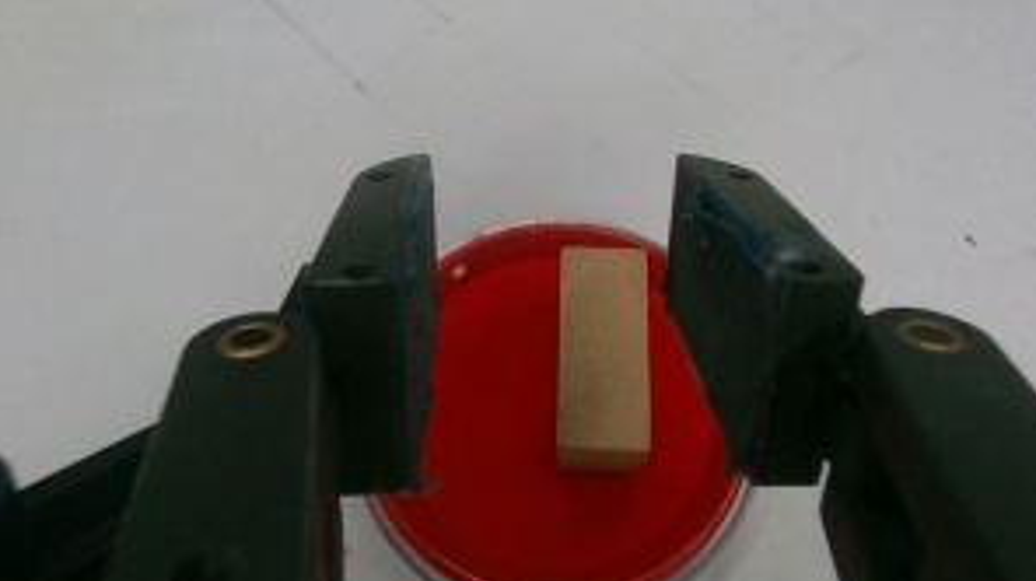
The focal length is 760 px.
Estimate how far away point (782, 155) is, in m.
0.181
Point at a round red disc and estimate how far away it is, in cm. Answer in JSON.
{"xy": [547, 540], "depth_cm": 13.7}
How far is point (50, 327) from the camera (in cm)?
17.3
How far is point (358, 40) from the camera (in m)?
0.201
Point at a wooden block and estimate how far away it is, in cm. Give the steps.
Pixel: (603, 274)
Edge pixels: (561, 360), (645, 360)
Apparent size = 645 - 561 = 84 px
Real size ≈ 1.4 cm
Distance = focal length * real size / apparent size = 760 * 1.4 / 84 = 12.7 cm
